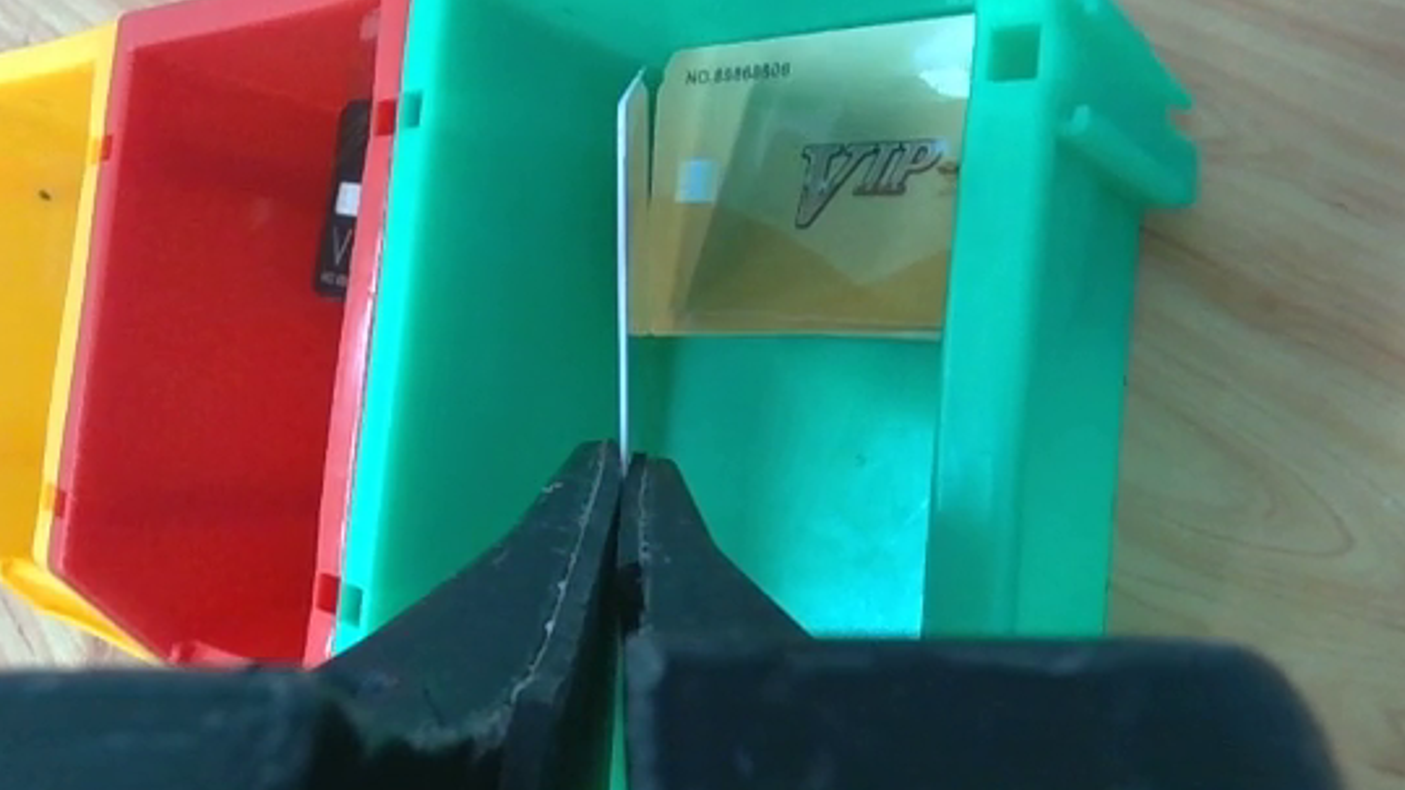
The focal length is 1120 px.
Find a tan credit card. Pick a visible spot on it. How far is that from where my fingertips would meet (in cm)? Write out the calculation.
Where the fingertips would meet: pixel (624, 473), depth ≈ 14.9 cm
Tan credit card: pixel (798, 149), depth ≈ 21.0 cm
Ahead = object depth - fingertip depth = 21.0 - 14.9 = 6.1 cm
Right of the fingertips ≈ 3.0 cm
Down from the fingertips ≈ -5.3 cm
Straight-line distance = √(ahead² + right² + down²) = √(6.1² + 3.0² + (-5.3)²) = 8.6 cm
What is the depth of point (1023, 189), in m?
0.13
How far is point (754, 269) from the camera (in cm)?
21.5
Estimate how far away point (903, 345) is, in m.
0.22
